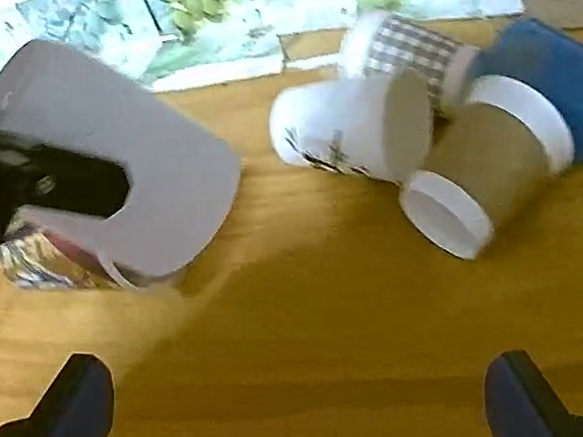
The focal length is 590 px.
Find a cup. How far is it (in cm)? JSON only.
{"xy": [507, 143], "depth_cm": 28.5}
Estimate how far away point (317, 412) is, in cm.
27.5
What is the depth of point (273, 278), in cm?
34.1
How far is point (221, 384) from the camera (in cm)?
30.0
